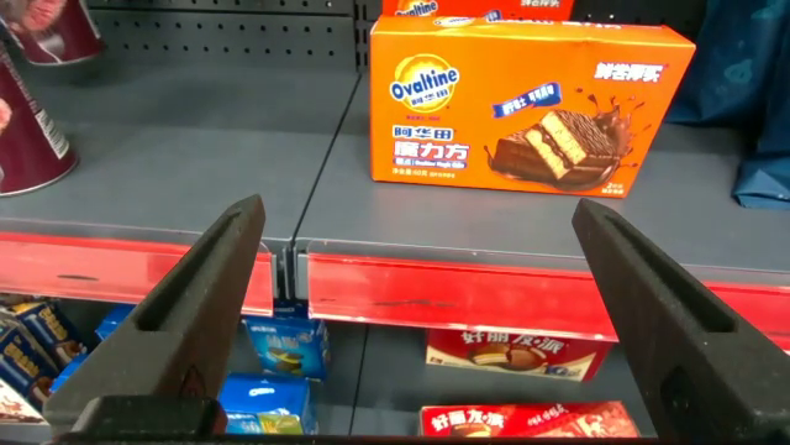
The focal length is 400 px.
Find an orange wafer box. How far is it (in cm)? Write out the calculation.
Pixel: (525, 105)
Edge pixels: (372, 95), (663, 113)
Size in the image = sqrt((663 - 372)**2 + (113 - 95)**2) = 292 px
Physical size ~ 17.3 cm
Depth = focal length * physical size / size in the image = 400 * 17.3 / 292 = 23.7 cm
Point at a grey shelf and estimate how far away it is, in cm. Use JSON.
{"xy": [185, 173], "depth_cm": 29.8}
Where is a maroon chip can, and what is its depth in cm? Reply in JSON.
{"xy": [25, 124], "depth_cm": 26.5}
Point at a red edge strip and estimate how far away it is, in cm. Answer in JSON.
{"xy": [469, 297], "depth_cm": 24.0}
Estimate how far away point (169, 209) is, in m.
0.265
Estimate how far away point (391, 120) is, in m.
0.258
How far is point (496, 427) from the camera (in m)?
0.470
